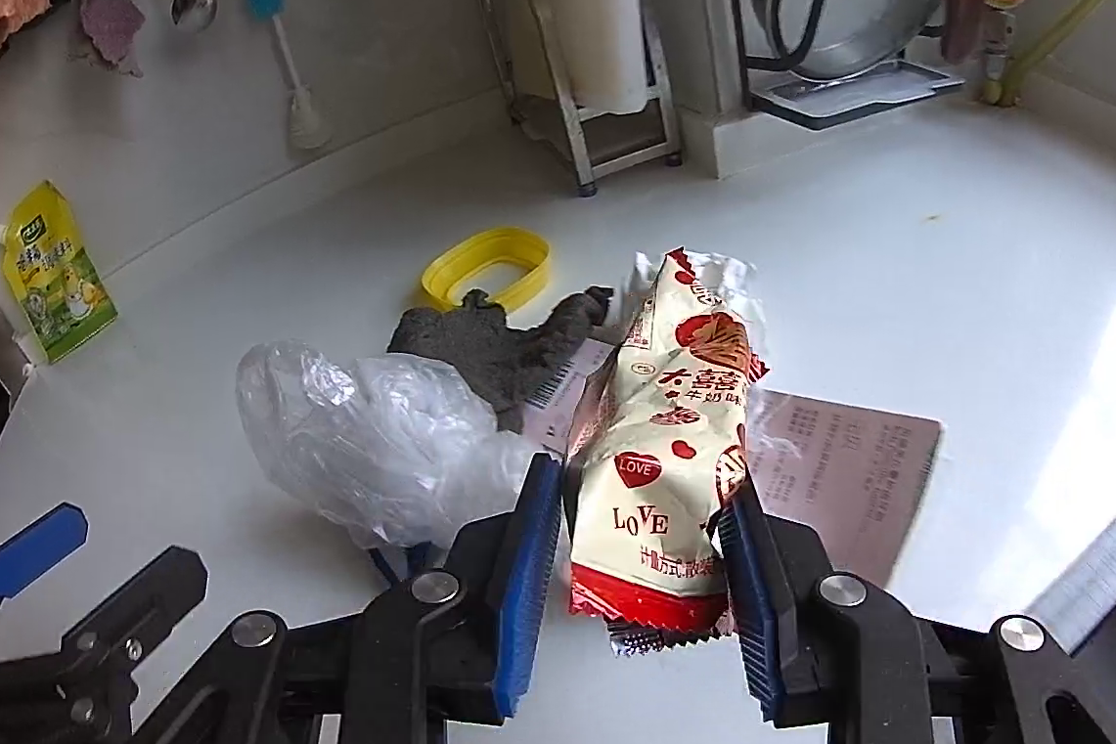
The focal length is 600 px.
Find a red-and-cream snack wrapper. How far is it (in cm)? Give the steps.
Location: (668, 458)
Opposite edges: (603, 429), (744, 451)
Span in pixels = √((744 - 603)² + (451 - 429)²) = 143 px
Real span ≈ 2.7 cm
Distance from the camera = focal length · real span / span in pixels = 600 · 2.7 / 143 = 11.3 cm
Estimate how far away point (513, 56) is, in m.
0.502
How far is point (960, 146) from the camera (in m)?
0.401
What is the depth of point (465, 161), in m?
0.524
